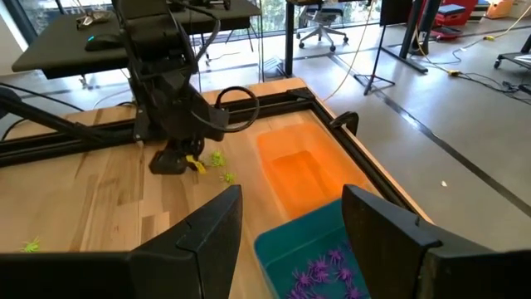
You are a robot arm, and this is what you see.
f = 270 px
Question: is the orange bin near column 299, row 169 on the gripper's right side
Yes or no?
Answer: Yes

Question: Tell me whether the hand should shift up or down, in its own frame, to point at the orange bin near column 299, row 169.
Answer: down

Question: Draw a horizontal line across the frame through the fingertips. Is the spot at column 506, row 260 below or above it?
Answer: Below

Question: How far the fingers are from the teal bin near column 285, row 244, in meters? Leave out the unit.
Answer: 0.295

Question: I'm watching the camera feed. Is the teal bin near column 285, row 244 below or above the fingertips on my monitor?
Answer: Below

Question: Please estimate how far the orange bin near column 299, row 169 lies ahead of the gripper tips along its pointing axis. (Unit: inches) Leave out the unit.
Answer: 15.1

